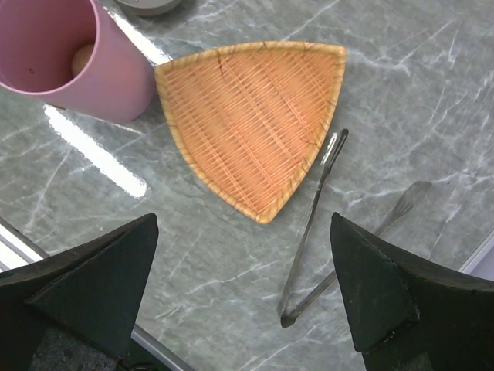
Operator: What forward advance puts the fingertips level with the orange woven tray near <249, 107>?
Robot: About 9.9in
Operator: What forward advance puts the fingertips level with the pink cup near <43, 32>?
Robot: About 9.2in
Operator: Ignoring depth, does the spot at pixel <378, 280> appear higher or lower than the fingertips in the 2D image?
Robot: Lower
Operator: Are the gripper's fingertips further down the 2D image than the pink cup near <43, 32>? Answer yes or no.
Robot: Yes
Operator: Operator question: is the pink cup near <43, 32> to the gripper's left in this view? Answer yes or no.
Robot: Yes
